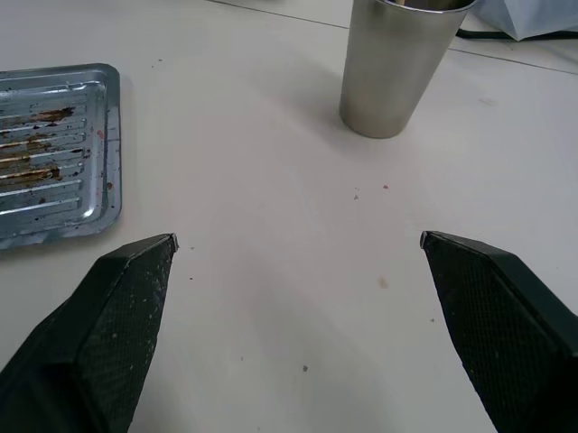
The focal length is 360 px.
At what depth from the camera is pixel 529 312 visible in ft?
0.204

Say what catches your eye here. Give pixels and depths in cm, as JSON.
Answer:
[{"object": "cup", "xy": [395, 68], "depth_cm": 21.0}]

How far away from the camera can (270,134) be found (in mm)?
254

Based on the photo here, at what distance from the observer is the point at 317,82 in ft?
0.955

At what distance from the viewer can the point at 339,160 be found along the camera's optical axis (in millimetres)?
243

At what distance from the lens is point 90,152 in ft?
0.745

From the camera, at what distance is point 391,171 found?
0.781ft

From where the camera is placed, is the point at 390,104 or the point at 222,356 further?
the point at 390,104

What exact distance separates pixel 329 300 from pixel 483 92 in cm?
23.2

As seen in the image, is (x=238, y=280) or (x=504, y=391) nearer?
(x=504, y=391)

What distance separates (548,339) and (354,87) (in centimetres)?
20.8

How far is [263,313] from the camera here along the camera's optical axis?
17.0cm

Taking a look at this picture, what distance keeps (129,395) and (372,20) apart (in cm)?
21.1

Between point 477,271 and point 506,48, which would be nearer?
point 477,271

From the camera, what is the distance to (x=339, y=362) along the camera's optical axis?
0.503ft

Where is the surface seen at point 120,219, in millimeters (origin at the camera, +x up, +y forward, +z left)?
(-3, 203, 92)

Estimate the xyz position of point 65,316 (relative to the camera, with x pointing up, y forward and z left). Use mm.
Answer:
(-17, 61, 37)

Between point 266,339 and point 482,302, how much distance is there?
0.354ft
